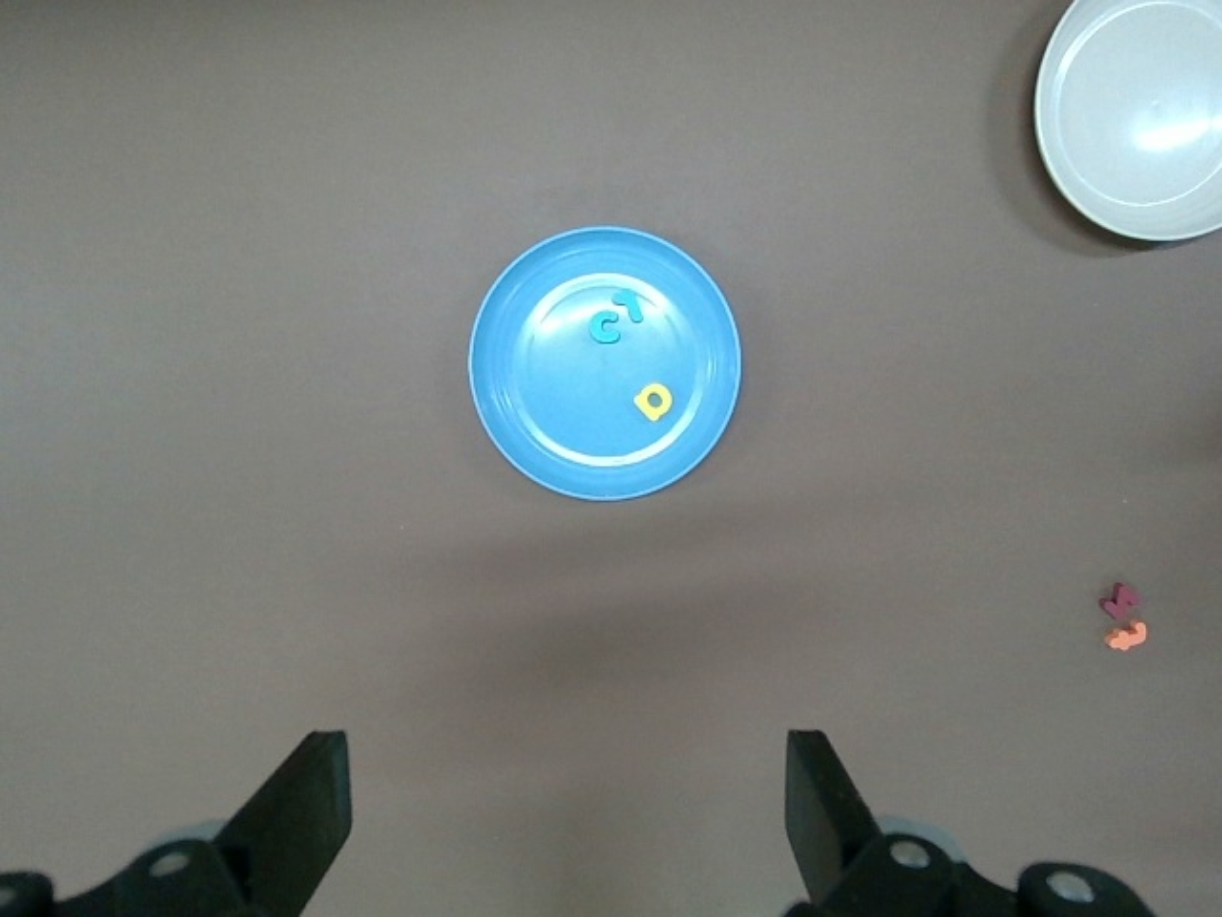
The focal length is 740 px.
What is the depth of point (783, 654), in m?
0.593
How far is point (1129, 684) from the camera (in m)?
0.599
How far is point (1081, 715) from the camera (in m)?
0.602
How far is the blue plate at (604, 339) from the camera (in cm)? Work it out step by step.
Actual span ≈ 19.7 cm
Opposite edges: (605, 228), (605, 499)
Span in the image = 499 - 228 = 271 px
Depth = focal length · actual span / span in the image = 740 · 19.7 / 271 = 53.8 cm
